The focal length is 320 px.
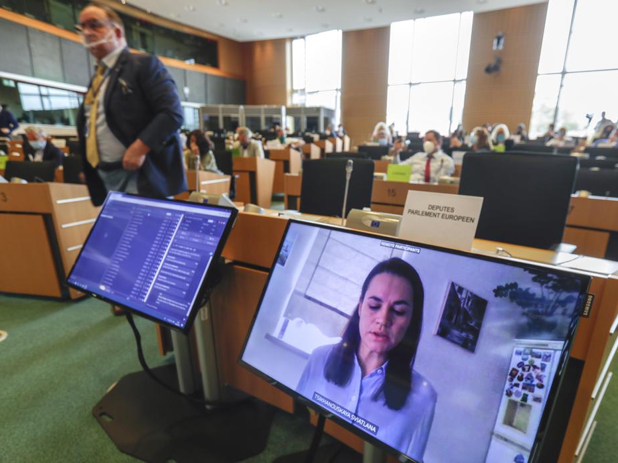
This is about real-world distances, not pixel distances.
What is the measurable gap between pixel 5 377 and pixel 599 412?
2800 millimetres

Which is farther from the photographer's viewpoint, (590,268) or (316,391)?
(590,268)

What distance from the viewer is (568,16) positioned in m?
8.06

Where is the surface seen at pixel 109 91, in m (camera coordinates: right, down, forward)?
(-0.90, -0.64, 1.59)

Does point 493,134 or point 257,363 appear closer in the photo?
point 257,363

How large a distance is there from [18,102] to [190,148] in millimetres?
7775

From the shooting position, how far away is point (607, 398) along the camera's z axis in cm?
139

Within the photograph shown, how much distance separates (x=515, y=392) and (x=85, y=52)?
13289mm

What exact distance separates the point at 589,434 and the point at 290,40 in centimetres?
1612

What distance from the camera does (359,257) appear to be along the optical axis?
596 mm

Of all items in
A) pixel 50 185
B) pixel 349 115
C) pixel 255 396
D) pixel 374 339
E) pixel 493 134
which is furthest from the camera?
pixel 349 115

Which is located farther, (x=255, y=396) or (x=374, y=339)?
(x=255, y=396)

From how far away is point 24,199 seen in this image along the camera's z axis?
2386 mm

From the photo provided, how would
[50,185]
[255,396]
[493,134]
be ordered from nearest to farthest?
[255,396], [50,185], [493,134]

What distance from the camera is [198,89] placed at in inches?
554

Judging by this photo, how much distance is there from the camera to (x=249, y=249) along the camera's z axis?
1.15 m

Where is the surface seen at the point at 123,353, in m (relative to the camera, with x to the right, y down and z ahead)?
(-0.99, 0.67, 1.87)

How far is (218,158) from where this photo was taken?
452 cm

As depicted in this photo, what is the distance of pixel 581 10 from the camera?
7.85 meters

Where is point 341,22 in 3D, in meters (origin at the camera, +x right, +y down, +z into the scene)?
(1.21, -7.28, 11.12)

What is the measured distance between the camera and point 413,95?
36.9 feet

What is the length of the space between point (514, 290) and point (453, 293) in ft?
0.28

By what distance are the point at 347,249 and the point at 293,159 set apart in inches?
227
